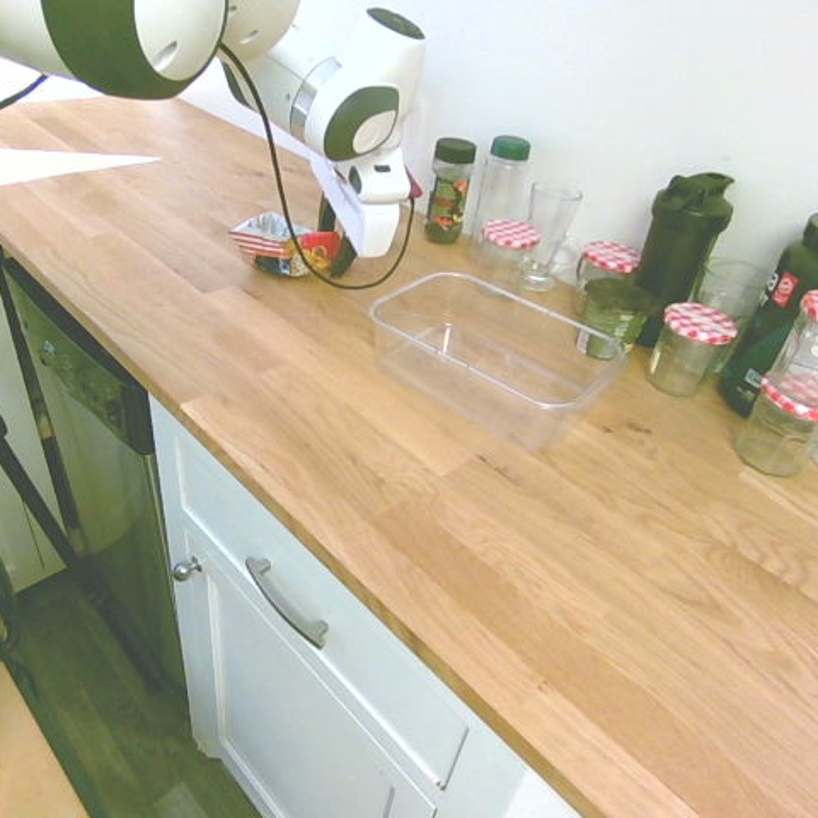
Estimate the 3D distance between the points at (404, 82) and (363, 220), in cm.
15.6
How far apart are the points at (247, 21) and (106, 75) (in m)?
0.183
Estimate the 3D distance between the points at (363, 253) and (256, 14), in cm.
38.2
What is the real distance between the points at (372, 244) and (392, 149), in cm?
11.3
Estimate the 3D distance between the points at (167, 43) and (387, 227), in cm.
51.5
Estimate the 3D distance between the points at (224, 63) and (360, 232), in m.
0.239
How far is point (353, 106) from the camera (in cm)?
66.6
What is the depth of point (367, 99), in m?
0.671
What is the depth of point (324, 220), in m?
0.938
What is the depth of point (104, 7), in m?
0.295
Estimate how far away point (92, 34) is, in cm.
30.5
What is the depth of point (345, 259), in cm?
91.3
